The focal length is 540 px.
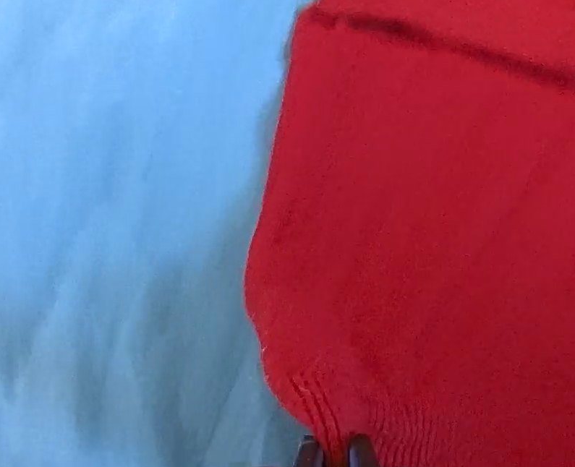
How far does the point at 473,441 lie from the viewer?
22.1cm

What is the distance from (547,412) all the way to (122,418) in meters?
0.197

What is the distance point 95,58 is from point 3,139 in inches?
2.96

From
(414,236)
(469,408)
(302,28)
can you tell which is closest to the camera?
(469,408)

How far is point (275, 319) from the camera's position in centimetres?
23.7

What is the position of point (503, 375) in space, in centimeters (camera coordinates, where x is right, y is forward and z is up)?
(10.2, 23.8, -6.6)

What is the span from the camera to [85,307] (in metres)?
0.236

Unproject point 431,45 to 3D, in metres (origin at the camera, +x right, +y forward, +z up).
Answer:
(0.095, 0.352, 0.133)

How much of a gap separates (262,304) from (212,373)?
3.8 cm

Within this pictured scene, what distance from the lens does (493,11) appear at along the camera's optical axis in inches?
15.19

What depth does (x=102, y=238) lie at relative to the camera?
253 millimetres

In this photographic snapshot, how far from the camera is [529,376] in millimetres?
238

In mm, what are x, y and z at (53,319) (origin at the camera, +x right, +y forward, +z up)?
(-108, 231, -36)

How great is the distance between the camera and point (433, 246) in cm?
26.9

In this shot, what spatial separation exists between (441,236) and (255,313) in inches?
4.11

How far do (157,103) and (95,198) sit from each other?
0.225 ft

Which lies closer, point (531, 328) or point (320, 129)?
point (531, 328)

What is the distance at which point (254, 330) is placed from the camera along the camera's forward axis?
23.8 cm

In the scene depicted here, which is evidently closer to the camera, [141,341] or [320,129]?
[141,341]

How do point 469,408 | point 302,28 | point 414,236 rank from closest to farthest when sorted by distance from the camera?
1. point 469,408
2. point 414,236
3. point 302,28

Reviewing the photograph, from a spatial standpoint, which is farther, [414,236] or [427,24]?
[427,24]

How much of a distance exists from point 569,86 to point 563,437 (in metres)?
0.259

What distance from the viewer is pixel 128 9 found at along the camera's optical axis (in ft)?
1.098
